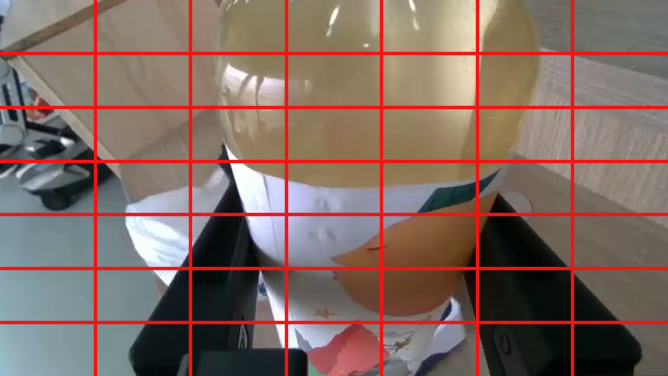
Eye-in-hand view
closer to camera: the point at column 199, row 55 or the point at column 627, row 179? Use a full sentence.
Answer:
When the point at column 199, row 55 and the point at column 627, row 179 are compared by distance to the camera, the closer is the point at column 627, row 179.
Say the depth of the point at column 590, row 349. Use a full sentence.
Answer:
The estimated depth of the point at column 590, row 349 from the camera is 6.6 centimeters.
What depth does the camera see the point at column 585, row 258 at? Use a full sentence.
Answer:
The photo places the point at column 585, row 258 at a depth of 37.6 centimeters.
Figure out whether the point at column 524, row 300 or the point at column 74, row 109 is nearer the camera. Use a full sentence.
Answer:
Between the point at column 74, row 109 and the point at column 524, row 300, the one closer to the camera is the point at column 524, row 300.
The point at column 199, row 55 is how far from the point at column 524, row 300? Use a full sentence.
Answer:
The point at column 524, row 300 and the point at column 199, row 55 sit about 74.4 centimeters from each other.
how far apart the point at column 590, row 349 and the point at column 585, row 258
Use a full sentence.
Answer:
From the point at column 590, row 349 to the point at column 585, row 258 it is 37.3 centimeters.
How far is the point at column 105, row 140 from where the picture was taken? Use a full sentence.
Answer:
The point at column 105, row 140 sits 68.8 centimeters from the camera.
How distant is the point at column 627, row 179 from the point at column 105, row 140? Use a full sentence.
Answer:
The point at column 105, row 140 and the point at column 627, row 179 are 78.2 centimeters apart.
